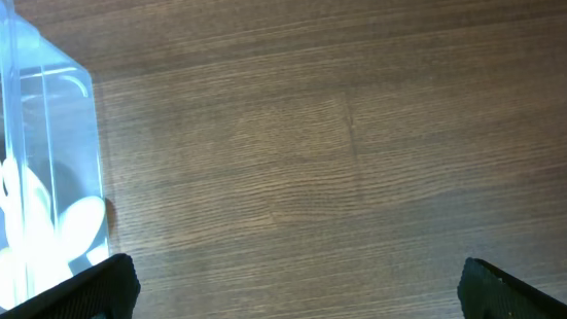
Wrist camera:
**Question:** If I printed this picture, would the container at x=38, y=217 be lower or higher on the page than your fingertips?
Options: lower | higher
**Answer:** higher

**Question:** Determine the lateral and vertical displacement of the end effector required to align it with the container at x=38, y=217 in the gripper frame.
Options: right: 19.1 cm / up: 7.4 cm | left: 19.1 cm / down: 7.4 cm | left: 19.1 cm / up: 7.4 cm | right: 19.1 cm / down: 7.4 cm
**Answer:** left: 19.1 cm / down: 7.4 cm

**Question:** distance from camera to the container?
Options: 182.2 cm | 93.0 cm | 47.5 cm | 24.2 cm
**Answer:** 24.2 cm

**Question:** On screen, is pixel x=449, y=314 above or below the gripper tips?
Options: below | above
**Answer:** below

